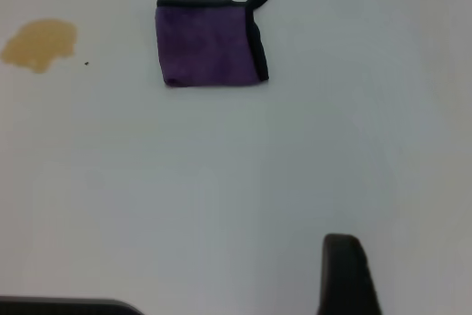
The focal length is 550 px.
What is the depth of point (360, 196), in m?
0.515
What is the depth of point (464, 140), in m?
0.549
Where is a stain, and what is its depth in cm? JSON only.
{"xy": [37, 45], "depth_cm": 60.5}
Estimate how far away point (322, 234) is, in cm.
49.5
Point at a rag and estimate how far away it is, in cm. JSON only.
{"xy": [208, 43], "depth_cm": 59.6}
